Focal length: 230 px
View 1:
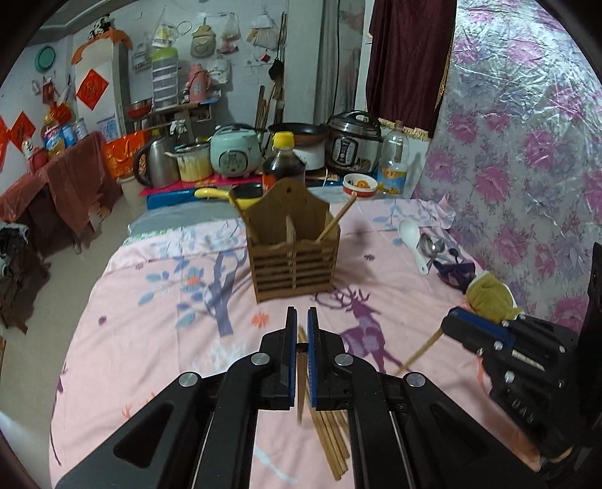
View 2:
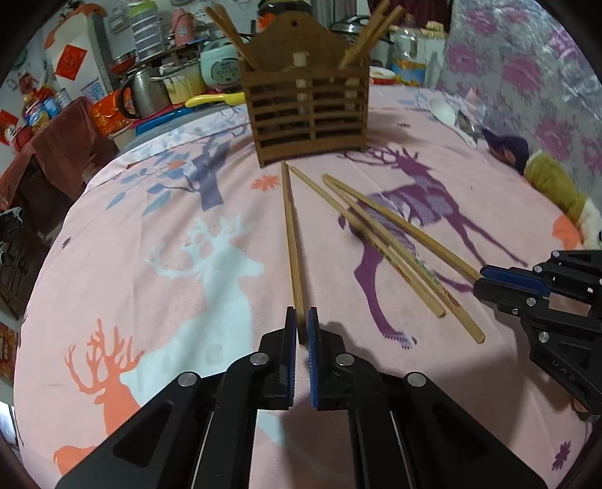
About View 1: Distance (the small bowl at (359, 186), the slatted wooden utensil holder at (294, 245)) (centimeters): 51
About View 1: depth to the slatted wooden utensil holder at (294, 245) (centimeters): 35
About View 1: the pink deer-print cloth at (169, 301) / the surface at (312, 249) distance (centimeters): 28
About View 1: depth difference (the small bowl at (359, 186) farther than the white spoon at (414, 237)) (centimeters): 20
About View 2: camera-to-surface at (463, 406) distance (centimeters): 9
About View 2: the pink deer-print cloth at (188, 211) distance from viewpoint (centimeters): 21
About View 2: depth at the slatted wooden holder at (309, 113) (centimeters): 23
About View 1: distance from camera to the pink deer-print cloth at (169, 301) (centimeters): 38
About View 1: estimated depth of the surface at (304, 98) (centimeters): 186
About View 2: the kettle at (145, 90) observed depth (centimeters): 56
